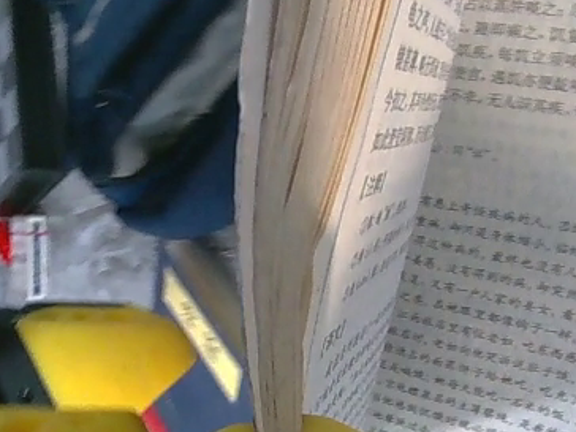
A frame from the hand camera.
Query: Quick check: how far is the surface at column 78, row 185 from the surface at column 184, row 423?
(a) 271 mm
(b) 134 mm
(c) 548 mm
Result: a
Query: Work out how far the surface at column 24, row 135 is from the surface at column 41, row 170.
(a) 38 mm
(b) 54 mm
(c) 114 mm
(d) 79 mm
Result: a
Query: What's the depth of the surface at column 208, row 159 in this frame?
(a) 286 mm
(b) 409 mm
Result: a
